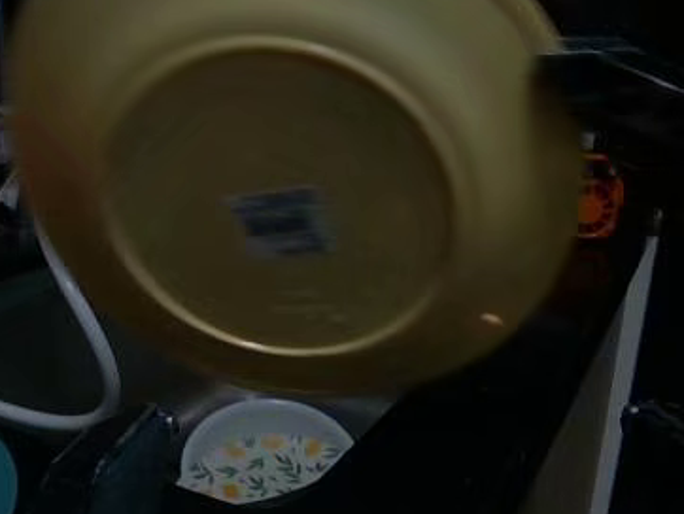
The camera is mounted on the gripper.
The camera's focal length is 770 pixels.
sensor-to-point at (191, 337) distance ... 34.4 cm.
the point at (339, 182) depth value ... 30.2 cm.
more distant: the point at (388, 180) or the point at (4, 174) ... The point at (4, 174).
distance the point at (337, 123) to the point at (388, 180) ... 2.9 cm.
